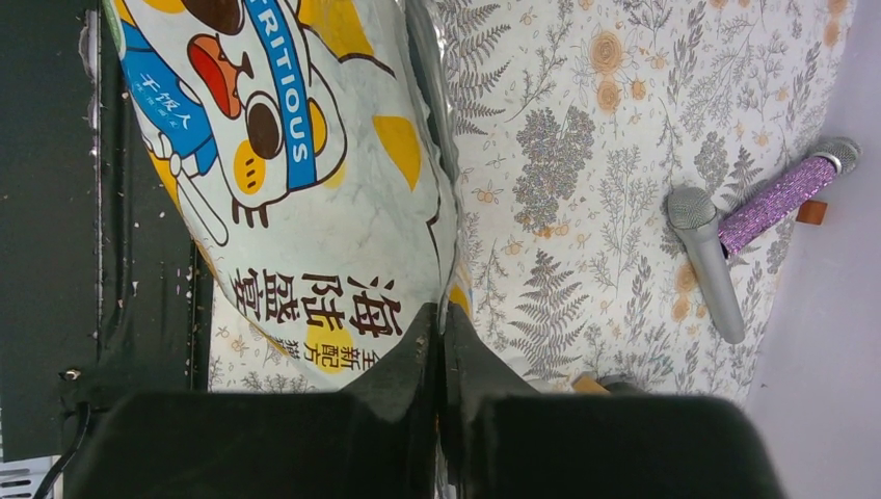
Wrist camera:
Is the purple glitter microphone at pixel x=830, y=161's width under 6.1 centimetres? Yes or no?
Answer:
yes
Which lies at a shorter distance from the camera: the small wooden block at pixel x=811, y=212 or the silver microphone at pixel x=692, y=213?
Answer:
silver microphone
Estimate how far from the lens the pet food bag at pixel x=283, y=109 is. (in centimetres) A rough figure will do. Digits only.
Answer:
17
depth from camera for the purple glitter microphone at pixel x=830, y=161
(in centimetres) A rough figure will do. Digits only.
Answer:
55
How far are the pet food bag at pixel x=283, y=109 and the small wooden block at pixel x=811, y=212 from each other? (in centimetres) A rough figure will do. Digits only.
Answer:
70
